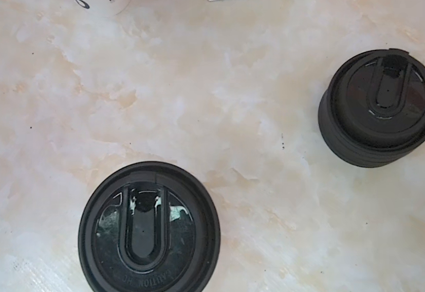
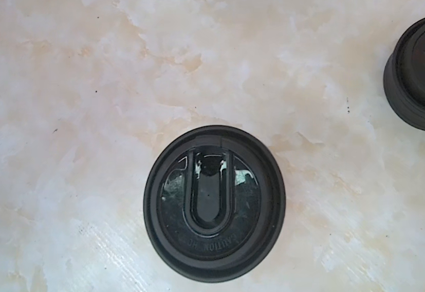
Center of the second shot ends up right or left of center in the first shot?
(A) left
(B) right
(A) left
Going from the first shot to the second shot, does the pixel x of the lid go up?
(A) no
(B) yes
(B) yes
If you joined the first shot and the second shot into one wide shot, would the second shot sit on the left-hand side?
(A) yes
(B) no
(A) yes
